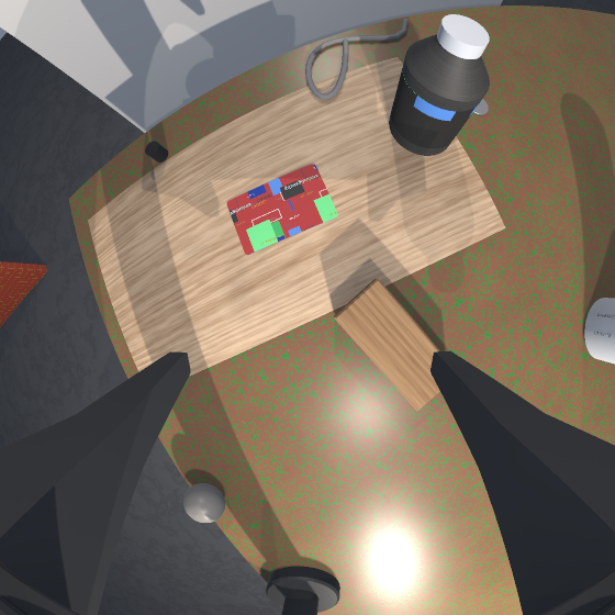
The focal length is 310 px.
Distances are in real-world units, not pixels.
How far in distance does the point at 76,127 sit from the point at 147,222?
155.5 cm

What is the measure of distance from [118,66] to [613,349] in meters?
0.862

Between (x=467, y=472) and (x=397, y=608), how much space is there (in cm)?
24.9

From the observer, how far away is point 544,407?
235 mm

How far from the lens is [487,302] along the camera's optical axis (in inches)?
9.39

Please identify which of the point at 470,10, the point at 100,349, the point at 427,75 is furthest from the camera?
the point at 100,349

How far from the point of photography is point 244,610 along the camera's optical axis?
1.099m

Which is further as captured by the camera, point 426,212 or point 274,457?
point 274,457

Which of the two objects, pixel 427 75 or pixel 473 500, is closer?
pixel 427 75

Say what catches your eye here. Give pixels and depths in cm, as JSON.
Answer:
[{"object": "bottle", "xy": [439, 86], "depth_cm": 14.5}, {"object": "ball", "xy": [204, 503], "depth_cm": 23.6}, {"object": "coin", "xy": [482, 108], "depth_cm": 22.6}, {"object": "block", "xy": [391, 342], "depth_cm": 21.9}, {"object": "card", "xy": [281, 209], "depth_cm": 25.2}, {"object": "cap", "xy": [156, 152], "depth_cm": 24.4}]

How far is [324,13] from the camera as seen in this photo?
483 mm

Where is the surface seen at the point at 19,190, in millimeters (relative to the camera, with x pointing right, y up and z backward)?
(-1682, 682, -1132)

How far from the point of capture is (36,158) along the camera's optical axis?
3.640 feet

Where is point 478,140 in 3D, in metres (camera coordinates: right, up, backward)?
(0.163, 0.160, -0.231)

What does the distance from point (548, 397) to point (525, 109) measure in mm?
303

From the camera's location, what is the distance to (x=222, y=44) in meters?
0.477

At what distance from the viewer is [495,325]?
0.238 meters

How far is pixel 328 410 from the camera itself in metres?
0.257
